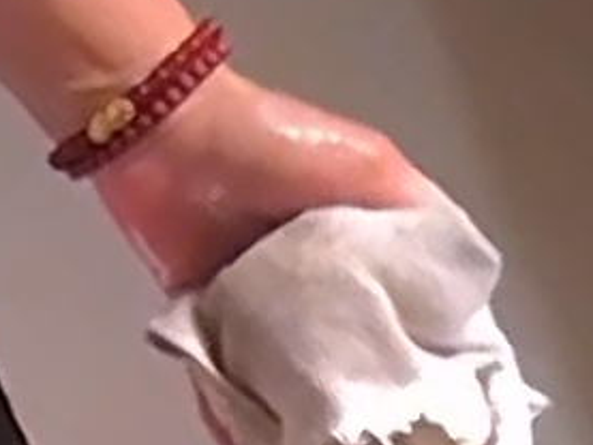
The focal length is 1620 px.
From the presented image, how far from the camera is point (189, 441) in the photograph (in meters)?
1.44

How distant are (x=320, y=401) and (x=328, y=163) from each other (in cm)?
7.6

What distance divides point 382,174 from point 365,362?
2.43 inches

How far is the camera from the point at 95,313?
1454 millimetres

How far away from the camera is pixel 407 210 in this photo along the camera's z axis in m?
0.52

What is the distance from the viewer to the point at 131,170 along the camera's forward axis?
522mm

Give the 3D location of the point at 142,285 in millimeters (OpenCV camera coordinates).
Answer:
(-138, 56, 1441)

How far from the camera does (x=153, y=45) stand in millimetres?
511

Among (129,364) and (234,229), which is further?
(129,364)

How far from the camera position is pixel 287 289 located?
0.51 m

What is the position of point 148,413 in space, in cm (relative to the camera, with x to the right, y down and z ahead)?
(-13.2, 17.1, 143.8)

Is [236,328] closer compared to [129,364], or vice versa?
[236,328]

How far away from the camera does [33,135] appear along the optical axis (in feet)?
4.75

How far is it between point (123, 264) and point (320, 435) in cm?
95.7

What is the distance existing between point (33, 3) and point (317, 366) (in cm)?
14.4

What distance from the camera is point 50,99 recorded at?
0.52 meters

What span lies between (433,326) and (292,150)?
73 millimetres

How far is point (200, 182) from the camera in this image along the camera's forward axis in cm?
51.9

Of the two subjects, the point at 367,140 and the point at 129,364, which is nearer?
the point at 367,140

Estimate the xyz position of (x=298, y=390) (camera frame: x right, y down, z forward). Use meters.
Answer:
(0.001, 0.052, 0.503)

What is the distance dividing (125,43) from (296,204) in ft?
0.24
